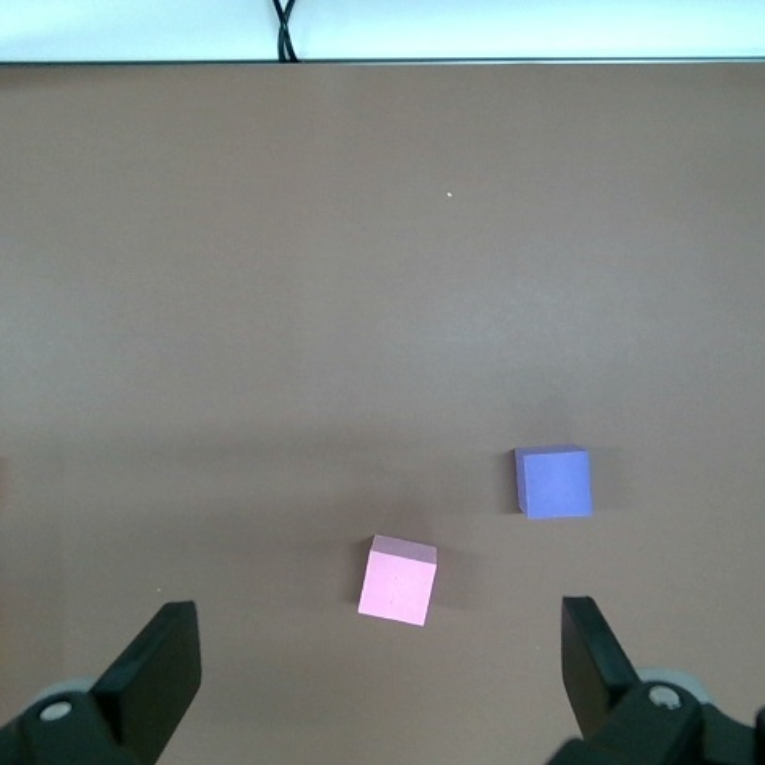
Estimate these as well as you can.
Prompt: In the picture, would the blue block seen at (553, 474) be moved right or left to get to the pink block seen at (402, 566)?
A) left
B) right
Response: A

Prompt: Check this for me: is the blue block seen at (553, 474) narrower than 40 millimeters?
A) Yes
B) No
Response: B

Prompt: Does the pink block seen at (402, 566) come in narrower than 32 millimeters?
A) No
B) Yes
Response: A

